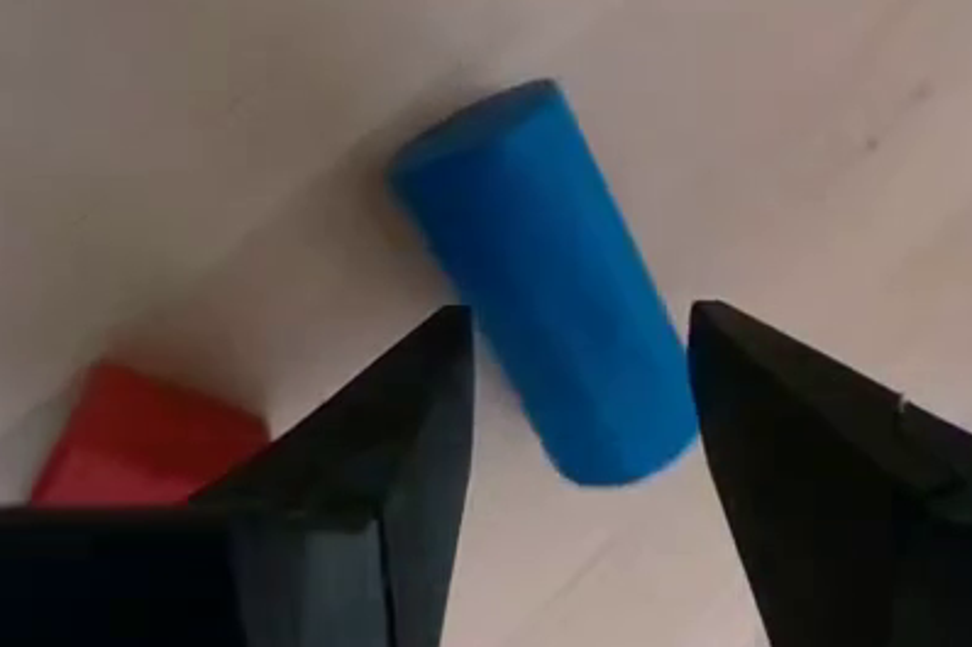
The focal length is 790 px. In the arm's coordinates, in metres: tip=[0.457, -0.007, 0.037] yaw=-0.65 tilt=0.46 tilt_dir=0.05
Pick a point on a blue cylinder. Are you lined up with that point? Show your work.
Blue cylinder: at (550, 277)
Going straight down, the gripper lands at: (534, 330)
Gap right in the image ≈ 0.001 m
Gap up in the image ≈ 0.010 m
Image right, in the arm's axes = (cos(yaw), sin(yaw)) = (cos(-0.65), sin(-0.65)) = (0.796, -0.605)
Image up, in the arm's axes = (-sin(yaw), cos(yaw)) = (0.605, 0.796)
Move = gap right · image right + gap up · image up = 0.001 · (0.796, -0.605) + 0.010 · (0.605, 0.796) = (0.007, 0.007) m
Goal = tip + move = (0.457, -0.007) + (0.007, 0.007) = (0.464, 0.000) m
Distance to move = √(0.007² + 0.007²) = 0.010 m
Lined up (within 0.02 m)? 0.010 < 0.02, so yes
